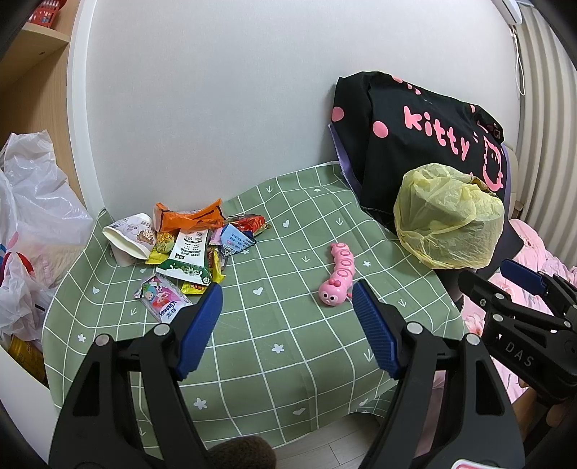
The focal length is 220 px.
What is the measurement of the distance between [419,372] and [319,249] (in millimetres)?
338

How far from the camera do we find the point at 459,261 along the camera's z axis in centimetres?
27.2

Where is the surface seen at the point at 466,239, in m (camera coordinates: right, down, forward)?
(0.277, 0.012, 0.256)

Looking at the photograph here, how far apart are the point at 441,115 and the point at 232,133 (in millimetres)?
529

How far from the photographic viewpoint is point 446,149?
0.422m

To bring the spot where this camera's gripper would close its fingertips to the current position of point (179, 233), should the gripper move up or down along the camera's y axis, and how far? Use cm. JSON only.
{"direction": "up", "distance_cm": 3.2}

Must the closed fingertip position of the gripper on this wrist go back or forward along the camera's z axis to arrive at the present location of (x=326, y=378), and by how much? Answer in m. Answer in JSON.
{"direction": "forward", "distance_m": 0.065}

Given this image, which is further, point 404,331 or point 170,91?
point 170,91

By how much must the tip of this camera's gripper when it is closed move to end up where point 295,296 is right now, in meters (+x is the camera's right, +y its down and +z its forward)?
(0.012, 0.055, 0.164)

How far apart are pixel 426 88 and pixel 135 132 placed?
795 mm

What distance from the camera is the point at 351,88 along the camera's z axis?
377 millimetres

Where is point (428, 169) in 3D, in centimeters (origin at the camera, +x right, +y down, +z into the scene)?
(27.3, -12.0, 35.0)

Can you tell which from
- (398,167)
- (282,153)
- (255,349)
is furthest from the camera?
(282,153)

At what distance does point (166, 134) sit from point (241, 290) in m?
0.329

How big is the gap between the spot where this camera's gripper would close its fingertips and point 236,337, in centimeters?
15.1

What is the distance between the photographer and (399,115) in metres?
0.393

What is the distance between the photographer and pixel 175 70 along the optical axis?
300mm

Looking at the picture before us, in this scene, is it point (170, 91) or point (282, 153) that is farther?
point (282, 153)

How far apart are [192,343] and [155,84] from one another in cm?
45.1

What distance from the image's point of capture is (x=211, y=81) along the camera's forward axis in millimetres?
338

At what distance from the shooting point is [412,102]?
401 mm

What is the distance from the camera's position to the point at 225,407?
0.160 m

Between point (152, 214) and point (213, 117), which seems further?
point (152, 214)

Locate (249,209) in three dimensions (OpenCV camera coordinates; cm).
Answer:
(-8.0, -4.6, 46.7)

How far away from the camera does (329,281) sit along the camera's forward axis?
0.273 m

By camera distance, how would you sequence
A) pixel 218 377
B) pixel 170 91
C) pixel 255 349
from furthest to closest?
1. pixel 170 91
2. pixel 255 349
3. pixel 218 377

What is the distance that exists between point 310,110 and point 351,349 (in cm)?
45.5
